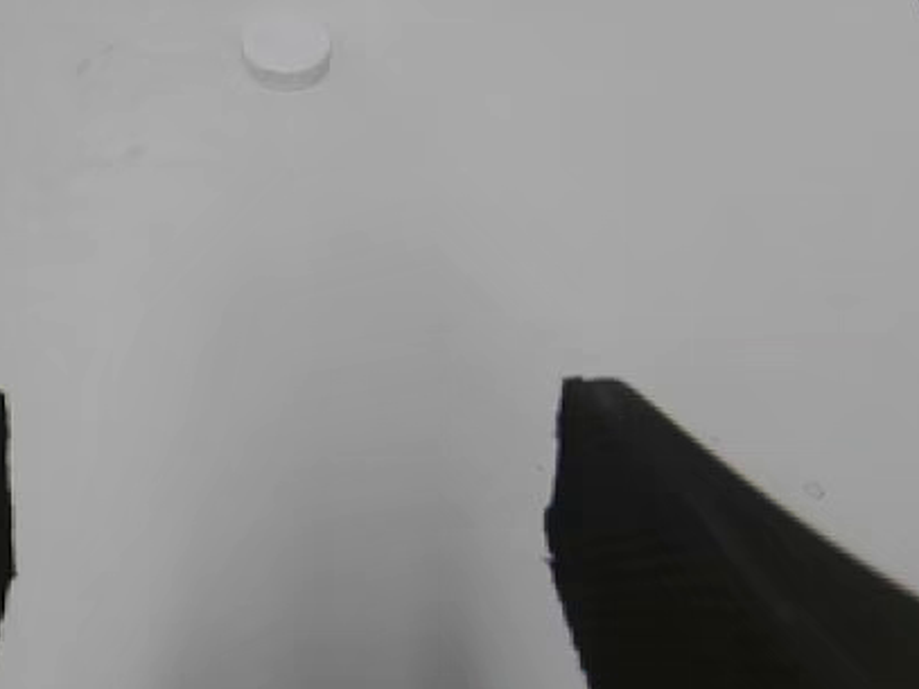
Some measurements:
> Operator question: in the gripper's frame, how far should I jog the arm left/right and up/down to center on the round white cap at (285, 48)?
It's 0.6 cm right and 5.3 cm down.
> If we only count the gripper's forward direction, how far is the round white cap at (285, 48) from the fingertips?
About 37.3 cm along the axis.
